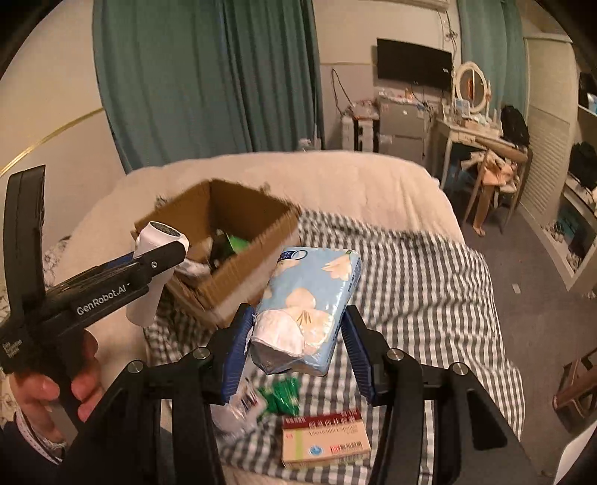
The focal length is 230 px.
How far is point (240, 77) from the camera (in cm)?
183.7
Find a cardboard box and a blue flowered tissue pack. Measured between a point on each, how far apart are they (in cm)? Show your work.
Cardboard box: at (330, 438), depth: about 20.2 cm
Blue flowered tissue pack: at (309, 288), depth: about 11.2 cm
Offset across the image: about 20.8 cm
Depth offset = 20.2 - 11.2 = 9.0 cm
Straight-line distance = sqrt(offset across the image^2 + depth offset^2) = sqrt(20.8^2 + 9.0^2) = 22.7 cm
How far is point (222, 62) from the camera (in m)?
1.594
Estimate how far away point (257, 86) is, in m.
1.918
